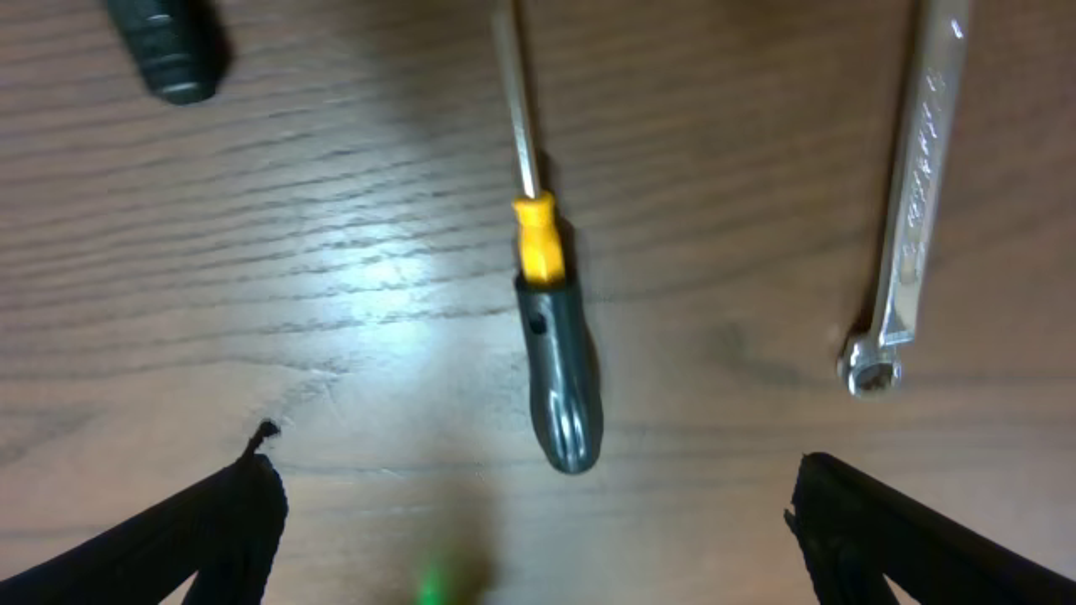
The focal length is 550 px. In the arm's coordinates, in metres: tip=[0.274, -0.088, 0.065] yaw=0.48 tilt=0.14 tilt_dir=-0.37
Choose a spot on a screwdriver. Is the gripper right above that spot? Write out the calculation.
Screwdriver: at (565, 405)
Going straight down, the gripper lands at: (510, 299)
Offset right in the picture ≈ 0.015 m
Offset up in the picture ≈ -0.034 m
Picture right, in the arm's axes = (cos(yaw), sin(yaw)) = (cos(0.48), sin(0.48)) = (0.887, 0.462)
Picture up, in the arm's axes = (-sin(yaw), cos(yaw)) = (-0.462, 0.887)
Move = offset right · picture right + offset up · picture up = 0.015 · (0.887, 0.462) + (-0.034) · (-0.462, 0.887) = (0.029, -0.023) m
Target = tip + move = (0.274, -0.088) + (0.029, -0.023) = (0.303, -0.111) m
Length of the move = √(0.029² + (-0.023)²) = 0.037 m
Lined up (within 0.02 m)? 0.037 ≥ 0.02, so no
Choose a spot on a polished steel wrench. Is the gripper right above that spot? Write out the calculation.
Polished steel wrench: at (868, 363)
Going straight down, the gripper lands at: (510, 299)
Offset right in the picture ≈ 0.118 m
Offset up in the picture ≈ -0.031 m
Picture right, in the arm's axes = (cos(yaw), sin(yaw)) = (cos(0.48), sin(0.48)) = (0.887, 0.462)
Picture up, in the arm's axes = (-sin(yaw), cos(yaw)) = (-0.462, 0.887)
Move = offset right · picture right + offset up · picture up = 0.118 · (0.887, 0.462) + (-0.031) · (-0.462, 0.887) = (0.119, 0.027) m
Target = tip + move = (0.274, -0.088) + (0.119, 0.027) = (0.393, -0.061) m
Length of the move = √(0.119² + 0.027²) = 0.122 m
Lined up (within 0.02 m)? 0.122 ≥ 0.02, so no
